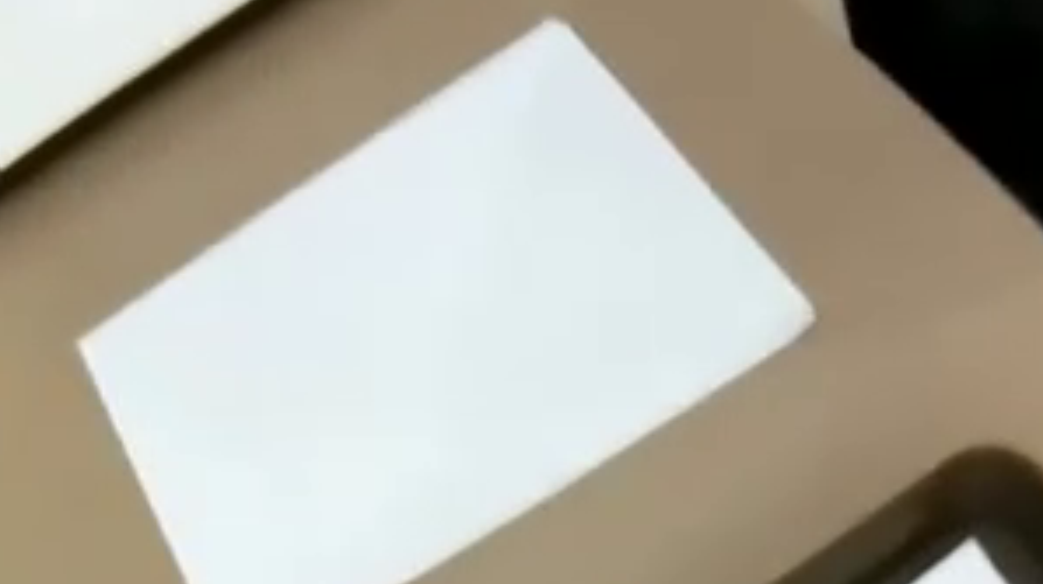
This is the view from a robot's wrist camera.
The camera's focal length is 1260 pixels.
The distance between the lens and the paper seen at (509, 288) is 22.4 inches.
